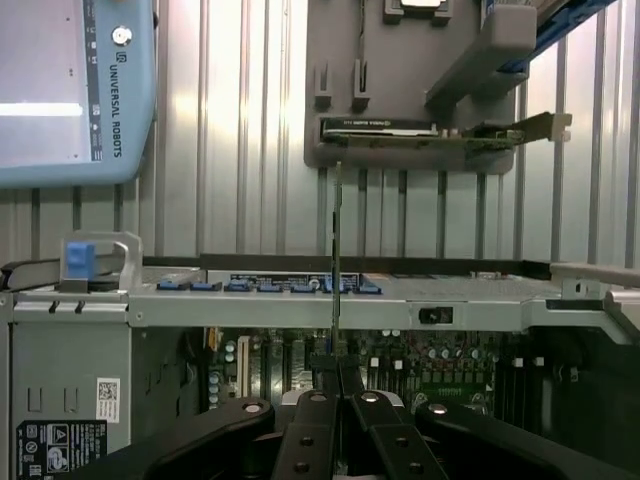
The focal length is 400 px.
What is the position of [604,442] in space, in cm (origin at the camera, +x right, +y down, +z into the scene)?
(22.0, 15.3, 30.1)

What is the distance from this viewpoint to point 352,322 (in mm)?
221

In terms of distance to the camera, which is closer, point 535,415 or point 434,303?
point 434,303

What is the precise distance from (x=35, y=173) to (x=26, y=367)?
0.197 m

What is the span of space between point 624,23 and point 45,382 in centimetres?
58.4

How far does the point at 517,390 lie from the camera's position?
37.8 centimetres

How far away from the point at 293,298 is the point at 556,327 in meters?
0.274

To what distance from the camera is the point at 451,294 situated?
0.813 feet

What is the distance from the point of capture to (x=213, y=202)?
15.10 inches

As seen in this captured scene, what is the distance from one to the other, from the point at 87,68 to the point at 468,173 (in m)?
0.366

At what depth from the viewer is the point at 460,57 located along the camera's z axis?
29.8 cm

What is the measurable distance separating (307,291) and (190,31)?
0.299 m

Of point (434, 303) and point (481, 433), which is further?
point (434, 303)

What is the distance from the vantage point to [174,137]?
15.00 inches

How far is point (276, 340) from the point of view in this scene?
37.0 cm

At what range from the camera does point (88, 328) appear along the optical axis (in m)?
0.219

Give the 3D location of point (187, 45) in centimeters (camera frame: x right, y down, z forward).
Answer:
(-12.8, -19.4, 38.0)

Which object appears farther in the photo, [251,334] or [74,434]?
[251,334]

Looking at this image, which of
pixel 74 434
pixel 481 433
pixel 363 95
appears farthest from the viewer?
pixel 363 95

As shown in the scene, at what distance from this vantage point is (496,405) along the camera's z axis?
378 mm

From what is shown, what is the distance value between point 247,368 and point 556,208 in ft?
1.131

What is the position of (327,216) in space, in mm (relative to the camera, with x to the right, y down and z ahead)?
(8, -28, 389)

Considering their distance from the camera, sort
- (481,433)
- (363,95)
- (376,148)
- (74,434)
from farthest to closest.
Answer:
(376,148)
(363,95)
(74,434)
(481,433)
